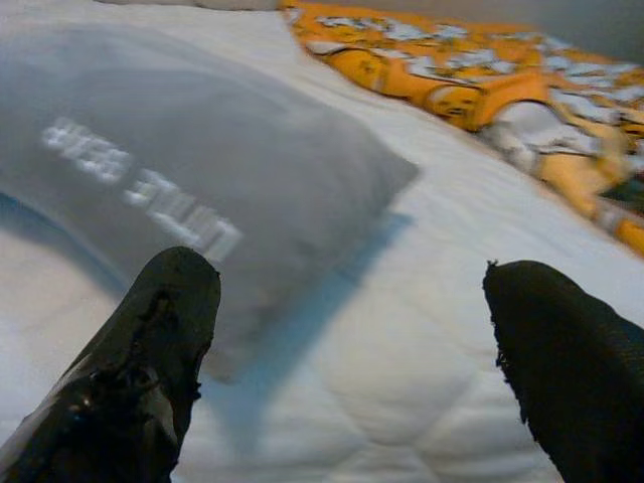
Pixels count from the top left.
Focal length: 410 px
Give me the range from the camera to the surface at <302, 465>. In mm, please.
It's about 290 millimeters away.
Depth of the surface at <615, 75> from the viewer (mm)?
Approximately 956 millimeters.
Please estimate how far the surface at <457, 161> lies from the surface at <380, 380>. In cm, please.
Close to 36.5 centimeters.
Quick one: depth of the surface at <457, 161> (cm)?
Its depth is about 56.9 centimeters.
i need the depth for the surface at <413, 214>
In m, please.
Depth: 0.459 meters.
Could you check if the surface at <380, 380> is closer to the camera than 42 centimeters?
yes
